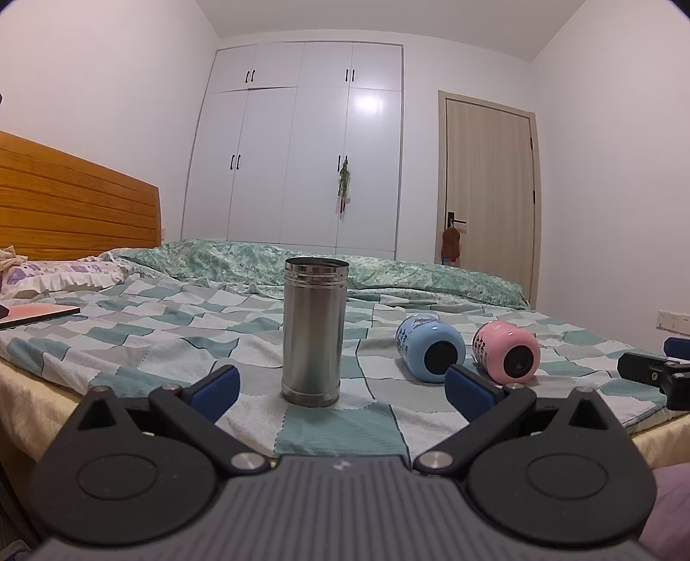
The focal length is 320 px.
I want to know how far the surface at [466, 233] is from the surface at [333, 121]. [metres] 1.4
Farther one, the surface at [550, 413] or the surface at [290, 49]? surface at [290, 49]
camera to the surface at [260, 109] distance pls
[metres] 2.4
